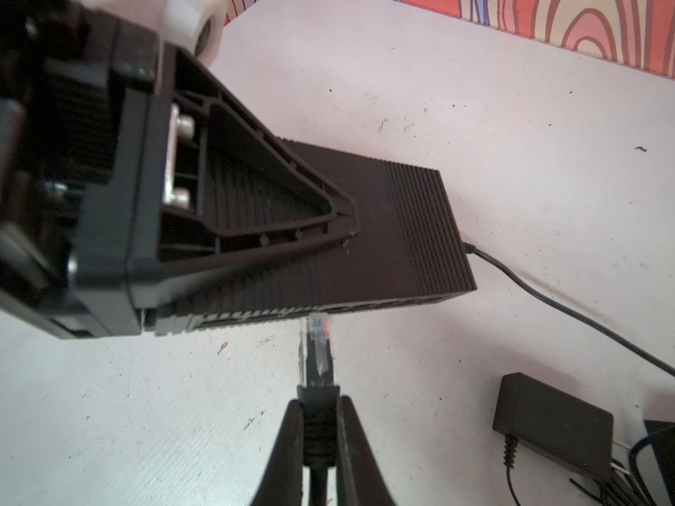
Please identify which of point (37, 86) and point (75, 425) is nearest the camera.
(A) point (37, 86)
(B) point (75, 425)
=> A
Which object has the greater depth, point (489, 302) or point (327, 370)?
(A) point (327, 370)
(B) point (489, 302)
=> B
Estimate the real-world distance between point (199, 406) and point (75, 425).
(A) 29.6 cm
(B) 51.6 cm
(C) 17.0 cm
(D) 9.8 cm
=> D
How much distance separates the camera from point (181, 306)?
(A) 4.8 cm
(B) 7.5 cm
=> B
